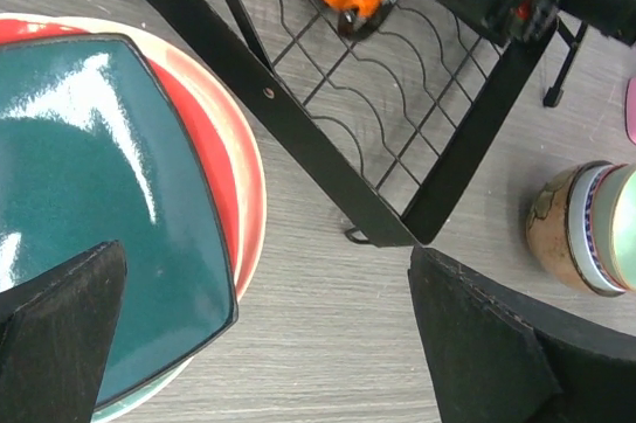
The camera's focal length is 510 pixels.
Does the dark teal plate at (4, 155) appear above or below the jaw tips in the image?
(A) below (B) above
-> B
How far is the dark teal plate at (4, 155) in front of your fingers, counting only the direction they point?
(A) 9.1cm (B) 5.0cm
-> A
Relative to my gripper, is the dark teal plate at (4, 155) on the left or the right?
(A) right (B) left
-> B
